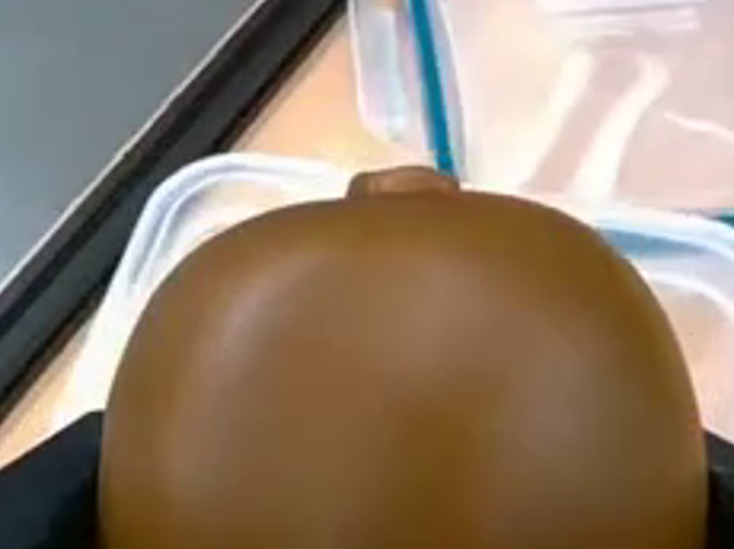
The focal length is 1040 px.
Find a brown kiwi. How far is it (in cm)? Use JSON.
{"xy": [394, 499], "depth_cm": 7.3}
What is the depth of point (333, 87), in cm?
39.8
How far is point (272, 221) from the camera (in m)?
0.087
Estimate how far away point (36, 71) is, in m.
1.690
